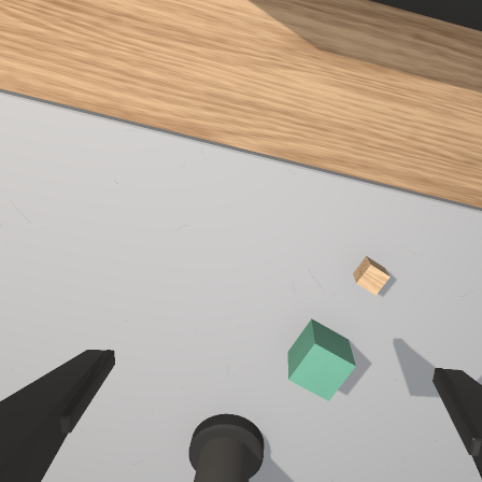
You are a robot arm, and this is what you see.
Seen from the wrist camera, the spot at [122, 130] sits off the gripper axis vertically, at four centimetres up.
In the left-right direction, the block located at [371, 275] is displaced from the claw by nine centimetres to the right.
To grasp the block located at [320, 360], the jaws have to slide right.
Distance from the fingertips to the spot at [292, 344]: thirty-seven centimetres.
Straight-line range from the fingertips to the spot at [235, 231]: thirty-two centimetres.
